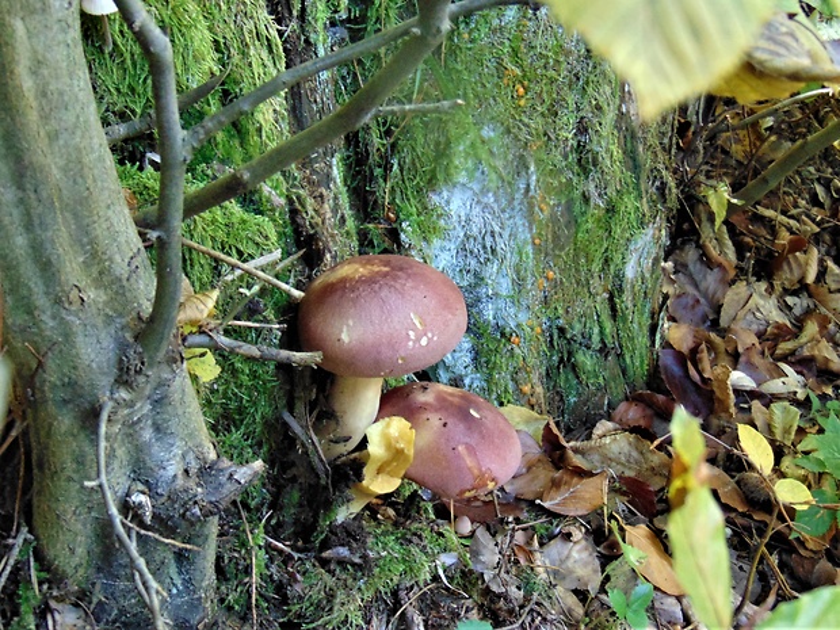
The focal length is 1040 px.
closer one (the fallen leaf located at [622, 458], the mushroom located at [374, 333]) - the mushroom
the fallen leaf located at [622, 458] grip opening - 1.3 in
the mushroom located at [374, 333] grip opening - 4.4 in
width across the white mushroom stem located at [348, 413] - 1.1 in
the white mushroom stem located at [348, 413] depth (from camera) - 25.0 in
